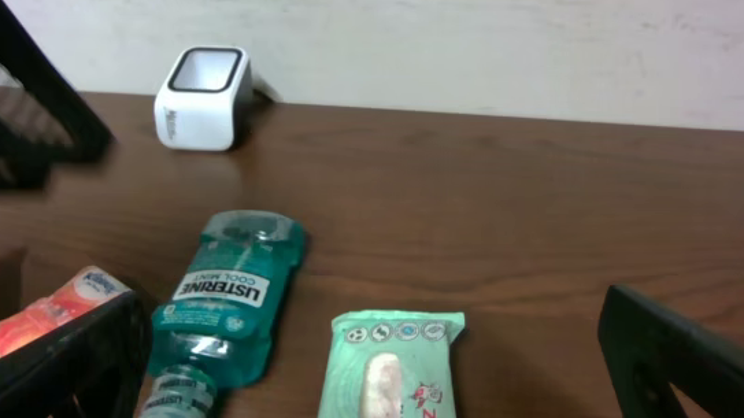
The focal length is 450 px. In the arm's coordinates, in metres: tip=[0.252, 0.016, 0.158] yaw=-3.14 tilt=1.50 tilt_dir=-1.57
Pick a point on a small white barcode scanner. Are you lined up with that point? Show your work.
Small white barcode scanner: at (204, 93)
Where the gripper would land if lowered straight down: below the picture
Offset right in the picture ≈ -0.177 m
Offset up in the picture ≈ 0.391 m
Picture right, in the arm's axes = (cos(yaw), sin(yaw)) = (cos(-3.14), sin(-3.14)) = (-1.000, -0.002)
Picture up, in the arm's axes = (-sin(yaw), cos(yaw)) = (0.002, -1.000)
Move = offset right × picture right + offset up × picture up = -0.177 × (-1.000, -0.002) + 0.391 × (0.002, -1.000) = (0.178, -0.391) m
Target = tip + move = (0.252, 0.016) + (0.178, -0.391) = (0.430, -0.375) m
Length of the move = √(0.178² + (-0.391)²) = 0.430 m
Lined up (within 0.02 m)? 0.430 ≥ 0.02, so no
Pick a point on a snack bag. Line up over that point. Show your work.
Snack bag: at (388, 372)
Where the gripper would land if lowered straight down: below the picture
Offset right in the picture ≈ 0.010 m
Offset up in the picture ≈ 0.086 m
Picture right, in the arm's axes = (cos(yaw), sin(yaw)) = (cos(-3.14), sin(-3.14)) = (-1.000, -0.002)
Picture up, in the arm's axes = (-sin(yaw), cos(yaw)) = (0.002, -1.000)
Move = offset right × picture right + offset up × picture up = 0.010 × (-1.000, -0.002) + 0.086 × (0.002, -1.000) = (-0.010, -0.086) m
Target = tip + move = (0.252, 0.016) + (-0.010, -0.086) = (0.242, -0.070) m
Length of the move = √((-0.010)² + (-0.086)²) = 0.087 m
Lined up before the move (within 0.02 m)? 0.087 ≥ 0.02, so no
